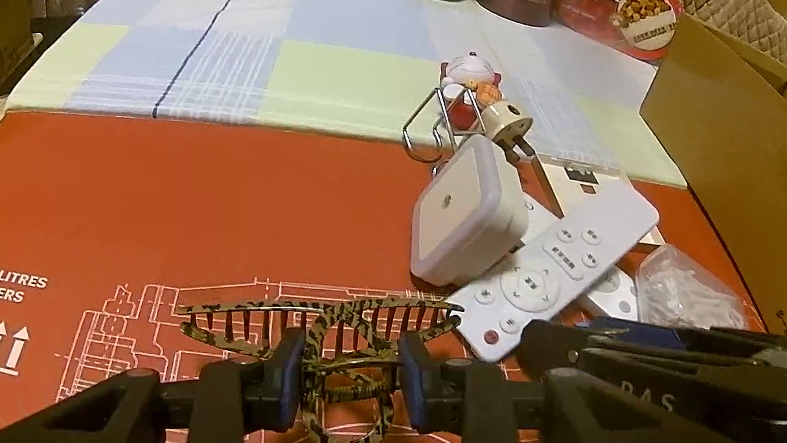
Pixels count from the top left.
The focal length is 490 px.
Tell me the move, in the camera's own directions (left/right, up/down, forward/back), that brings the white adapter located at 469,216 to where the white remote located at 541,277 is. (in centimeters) 4.1 to the right; 3.0 down; 1.4 forward
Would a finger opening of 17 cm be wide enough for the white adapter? yes
